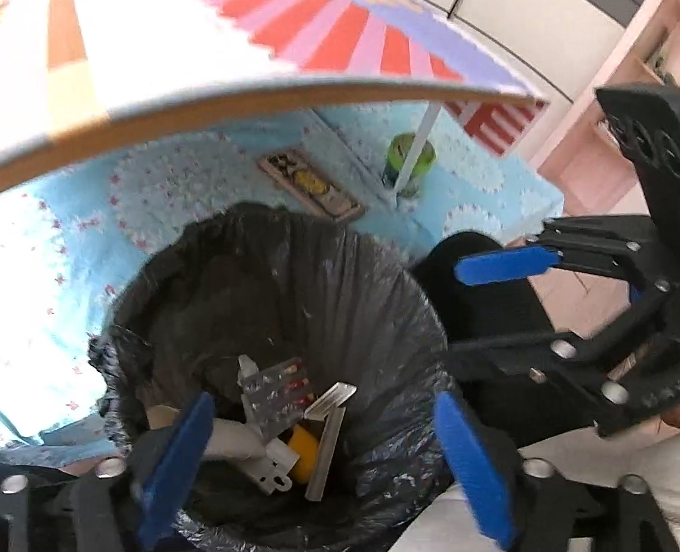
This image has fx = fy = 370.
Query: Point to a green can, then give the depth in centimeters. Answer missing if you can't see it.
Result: [397, 148], 53 centimeters
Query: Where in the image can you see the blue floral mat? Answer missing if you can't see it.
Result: [18, 263]
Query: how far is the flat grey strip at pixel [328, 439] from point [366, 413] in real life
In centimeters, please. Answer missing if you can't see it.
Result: Best guess: 4 centimeters.
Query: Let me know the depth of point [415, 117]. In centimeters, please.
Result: That's 77 centimeters.
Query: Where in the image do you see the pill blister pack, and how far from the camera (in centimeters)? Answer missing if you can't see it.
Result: [277, 388], 33 centimeters
